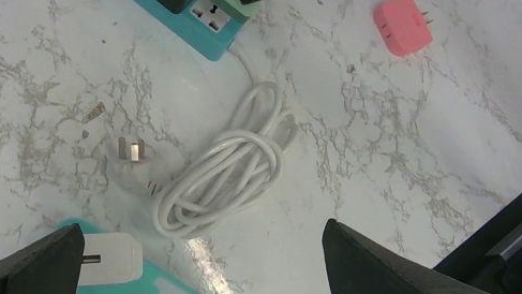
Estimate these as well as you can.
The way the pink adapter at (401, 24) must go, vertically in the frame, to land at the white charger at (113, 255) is down.
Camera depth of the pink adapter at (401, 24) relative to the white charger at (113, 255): farther.
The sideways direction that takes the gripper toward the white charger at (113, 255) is left.
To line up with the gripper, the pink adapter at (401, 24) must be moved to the left in this image.
